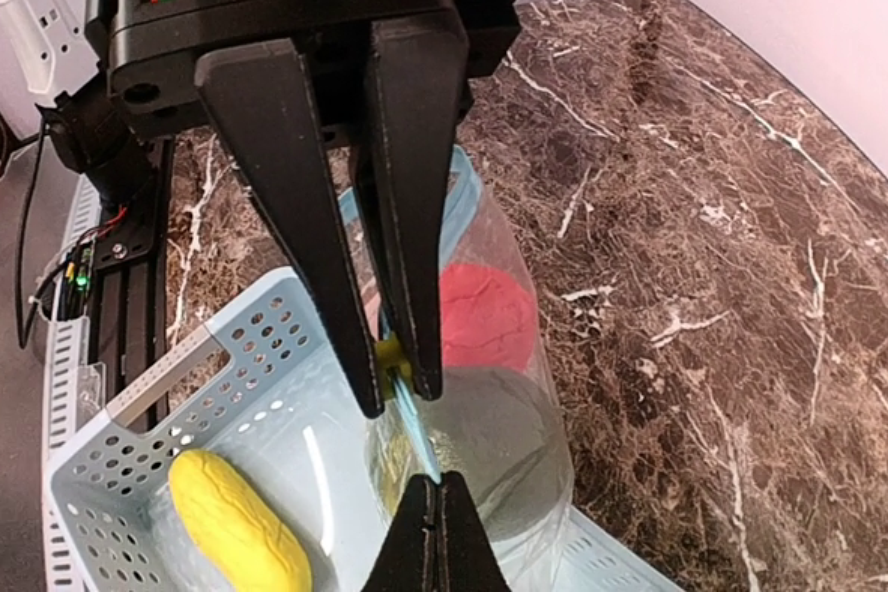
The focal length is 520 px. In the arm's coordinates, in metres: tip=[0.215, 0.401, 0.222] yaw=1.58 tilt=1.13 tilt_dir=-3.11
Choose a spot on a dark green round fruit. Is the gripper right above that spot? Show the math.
Dark green round fruit: at (498, 445)
Spot straight below the gripper: (459, 553)
Offset right in the image ≈ 0.014 m
Offset up in the image ≈ 0.019 m
Image right, in the arm's axes = (cos(yaw), sin(yaw)) = (cos(1.58), sin(1.58)) = (-0.009, 1.000)
Image up, in the arm's axes = (-sin(yaw), cos(yaw)) = (-1.000, -0.009)
Move = offset right · image right + offset up · image up = 0.014 · (-0.009, 1.000) + 0.019 · (-1.000, -0.009) = (-0.019, 0.014) m
Target = tip + move = (0.215, 0.401) + (-0.019, 0.014) = (0.196, 0.415) m
Length of the move = √((-0.019)² + 0.014²) = 0.024 m
Lined up (within 0.02 m)? 0.024 ≥ 0.02, so no
